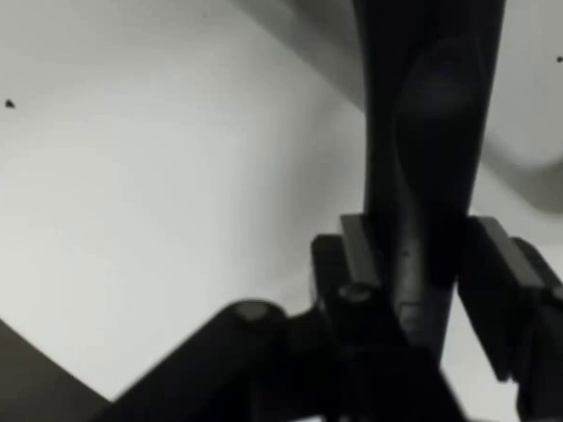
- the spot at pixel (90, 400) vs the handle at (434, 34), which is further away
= spot at pixel (90, 400)
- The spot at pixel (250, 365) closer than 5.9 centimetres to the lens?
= no
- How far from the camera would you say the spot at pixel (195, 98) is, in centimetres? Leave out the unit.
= 22.6
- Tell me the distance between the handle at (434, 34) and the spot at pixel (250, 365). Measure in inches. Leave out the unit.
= 3.1
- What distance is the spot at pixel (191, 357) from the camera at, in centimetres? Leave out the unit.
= 11.0
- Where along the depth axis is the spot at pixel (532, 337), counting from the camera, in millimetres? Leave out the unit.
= 119
